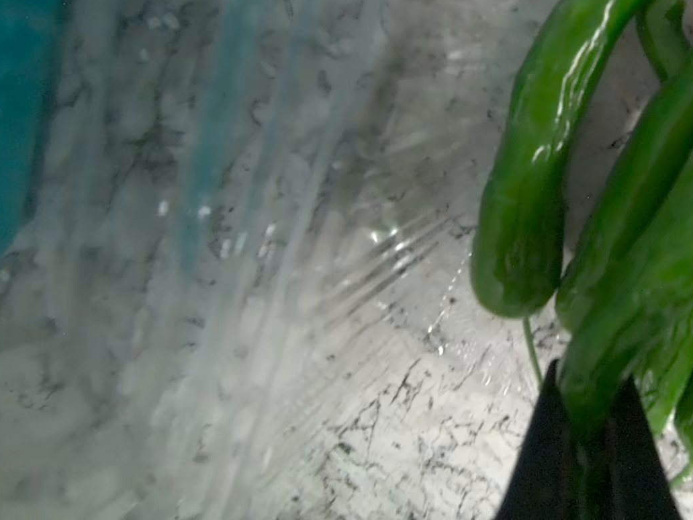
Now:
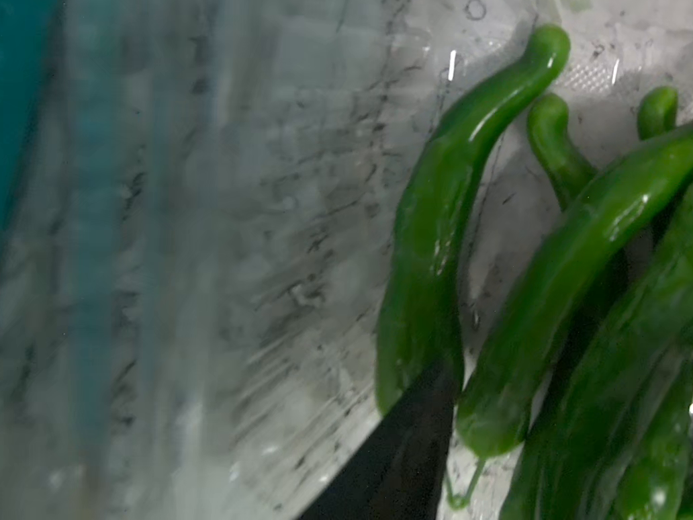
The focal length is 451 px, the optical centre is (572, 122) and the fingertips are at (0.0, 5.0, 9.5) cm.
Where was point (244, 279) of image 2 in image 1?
[308, 126]
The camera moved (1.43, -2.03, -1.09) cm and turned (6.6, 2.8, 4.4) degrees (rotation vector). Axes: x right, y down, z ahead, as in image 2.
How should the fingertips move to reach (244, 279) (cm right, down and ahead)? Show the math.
In image 1: (308, 126)
Lens distortion: small, but non-square pixels can throw off triangulation
Estimated depth ≈ 12.3 cm
Right of the camera ≈ -9.0 cm
Down from the camera ≈ 4.0 cm
From the fingertips = (right, down, depth) - fingertips = (-9.0, 4.0, 12.3) - (0.0, 5.0, 9.5) = (-9.0, -1.0, 2.8) cm
Would the fingertips close on that exact spot? no
